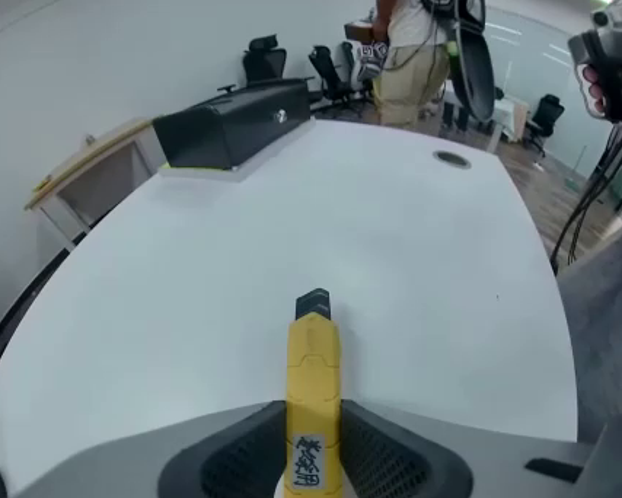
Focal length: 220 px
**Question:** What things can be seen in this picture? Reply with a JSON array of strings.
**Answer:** ["yellow utility knife", "gripper fingers", "white table", "black box", "office chairs", "wooden-topped table", "person", "cables", "wall", "floor"]

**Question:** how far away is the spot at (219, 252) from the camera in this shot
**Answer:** approximately 7.7 inches

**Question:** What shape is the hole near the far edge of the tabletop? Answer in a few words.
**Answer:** Round

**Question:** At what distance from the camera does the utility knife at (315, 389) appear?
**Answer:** approximately 3.4 inches

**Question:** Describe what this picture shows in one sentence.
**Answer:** A gripper holds a yellow utility knife over a white table with a black box on it, while a person stands in the background of a room with office chairs.

